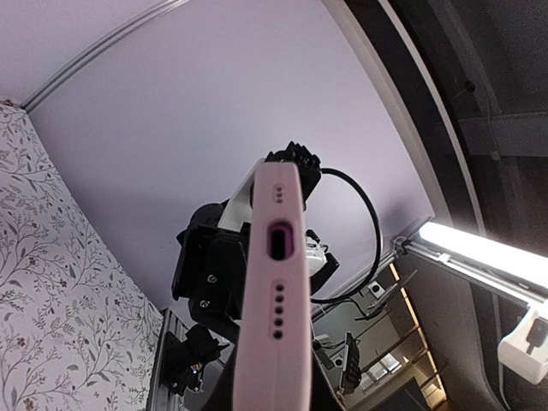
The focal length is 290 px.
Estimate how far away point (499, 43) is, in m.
1.509
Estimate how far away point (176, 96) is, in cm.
72.4
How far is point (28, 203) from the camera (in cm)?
44.1
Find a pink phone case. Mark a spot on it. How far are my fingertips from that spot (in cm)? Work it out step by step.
Where the fingertips would meet: at (272, 349), depth ~ 9.4 cm
Pink phone case: at (272, 380), depth ~ 5.2 cm
Forward = object depth - fingertip depth = 5.2 - 9.4 = -4.2 cm
Right of the fingertips ~ 0.0 cm
Down from the fingertips ~ -1.5 cm
Straight-line distance = sqrt(forward**2 + right**2 + down**2) = sqrt((-4.2)**2 + 0.0**2 + (-1.5)**2) = 4.5 cm
